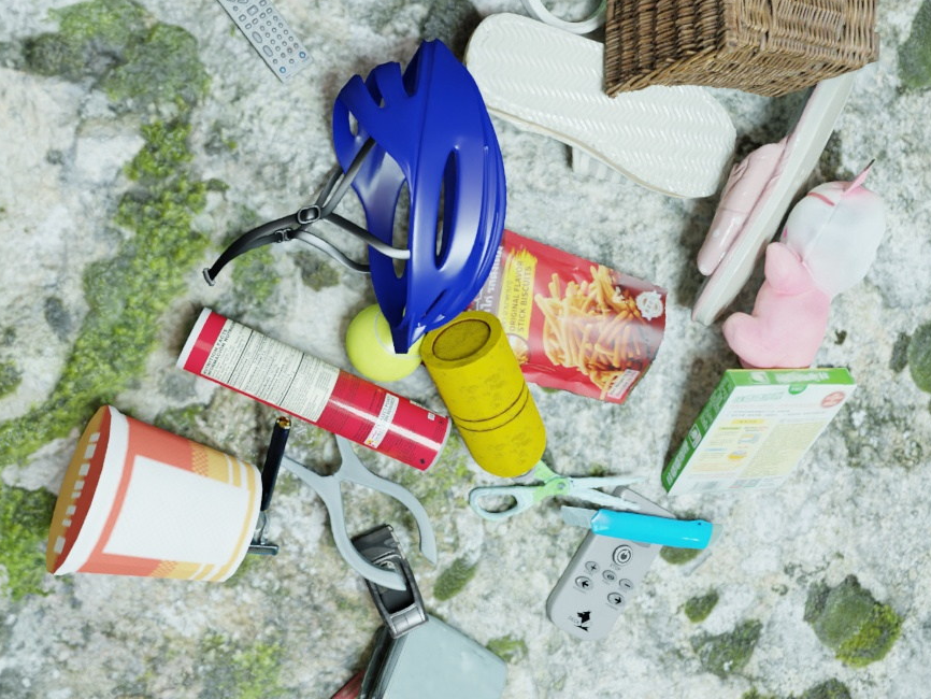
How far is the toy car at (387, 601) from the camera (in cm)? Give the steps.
Edges: (367, 531), (408, 631)
Real span parallel to the image plane ≈ 9.4 cm
Span in the image = √((408 − 367)² + (631 − 531)²) = 108 px
Focal length ≈ 990 px
Depth = focal length × real span / span in the image = 990 × 9.4 / 108 = 86.2 cm
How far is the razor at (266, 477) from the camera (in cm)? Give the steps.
Edges: (285, 416), (262, 555)
Real span parallel to the image plane ≈ 11.5 cm
Span in the image = √((285 − 262)² + (555 − 416)²) = 141 px
Depth = focal length × real span / span in the image = 990 × 11.5 / 141 = 80.7 cm
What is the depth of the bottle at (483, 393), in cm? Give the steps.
Edges: (450, 321), (527, 473)
Real span parallel to the image plane ≈ 14.5 cm
Span in the image = √((527 − 450)² + (473 − 321)²) = 170 px
Depth = focal length × real span / span in the image = 990 × 14.5 / 170 = 84.4 cm
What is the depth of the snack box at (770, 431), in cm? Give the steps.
Edges: (662, 485), (853, 379)
Real span parallel to the image plane ≈ 20.8 cm
Span in the image = √((853 − 662)² + (485 − 379)²) = 218 px
Depth = focal length × real span / span in the image = 990 × 20.8 / 218 = 94.5 cm
